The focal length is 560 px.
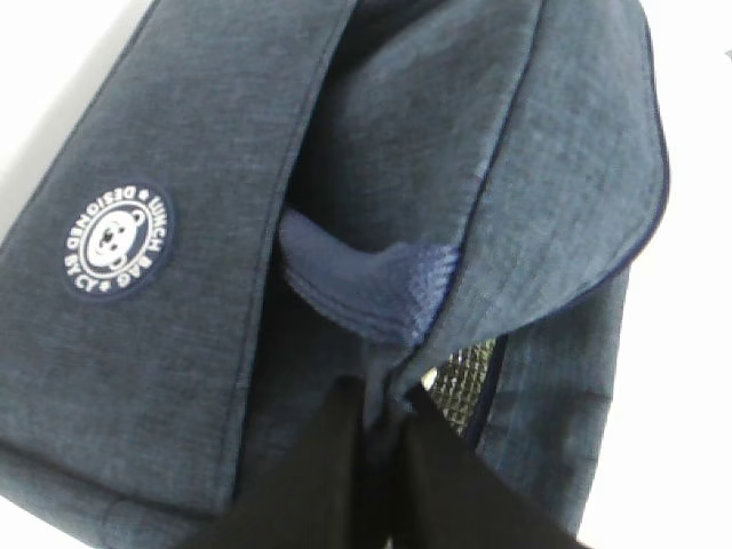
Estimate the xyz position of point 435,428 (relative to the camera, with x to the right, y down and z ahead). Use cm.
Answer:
(1.2, 2.9, 9.4)

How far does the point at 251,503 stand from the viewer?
7.2cm

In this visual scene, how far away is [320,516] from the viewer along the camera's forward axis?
68 mm

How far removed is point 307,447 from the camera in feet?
0.29

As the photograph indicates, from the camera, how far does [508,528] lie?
0.217 feet

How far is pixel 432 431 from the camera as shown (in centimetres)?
9.3

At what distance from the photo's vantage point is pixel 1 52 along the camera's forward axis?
7.67 inches

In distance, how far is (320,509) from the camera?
6.9 cm

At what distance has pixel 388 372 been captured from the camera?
0.09m

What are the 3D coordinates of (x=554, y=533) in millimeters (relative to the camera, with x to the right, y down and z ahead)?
(22, 32, 66)

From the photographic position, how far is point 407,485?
3.16 inches
